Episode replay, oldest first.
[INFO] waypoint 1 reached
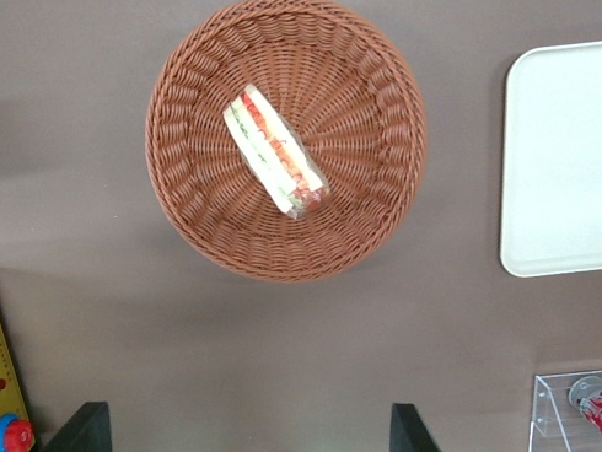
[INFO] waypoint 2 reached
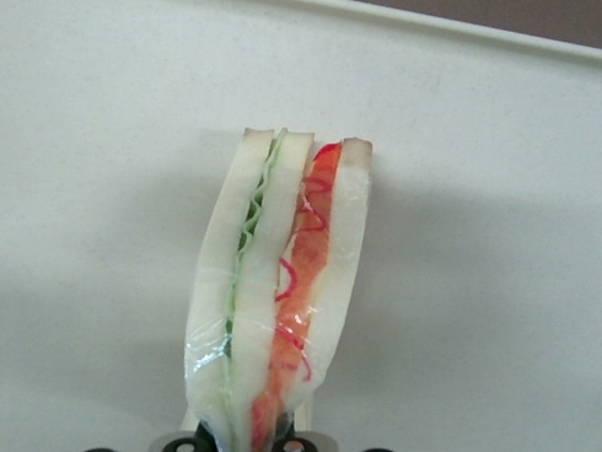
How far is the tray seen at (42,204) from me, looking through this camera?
about 207 mm
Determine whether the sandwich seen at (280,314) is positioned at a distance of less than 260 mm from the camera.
yes
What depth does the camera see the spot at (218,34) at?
about 193 mm
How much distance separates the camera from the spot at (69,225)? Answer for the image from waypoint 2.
about 209 mm
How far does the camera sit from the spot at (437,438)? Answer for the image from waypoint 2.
about 238 mm
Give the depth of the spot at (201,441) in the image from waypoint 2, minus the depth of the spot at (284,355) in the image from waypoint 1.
-509 mm
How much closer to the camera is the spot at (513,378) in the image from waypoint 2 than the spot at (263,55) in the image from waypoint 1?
295 mm
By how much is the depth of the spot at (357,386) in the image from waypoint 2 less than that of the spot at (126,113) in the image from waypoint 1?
313 mm
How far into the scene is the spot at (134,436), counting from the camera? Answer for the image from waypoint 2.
about 236 mm
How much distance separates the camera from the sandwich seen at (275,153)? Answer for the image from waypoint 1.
about 462 mm
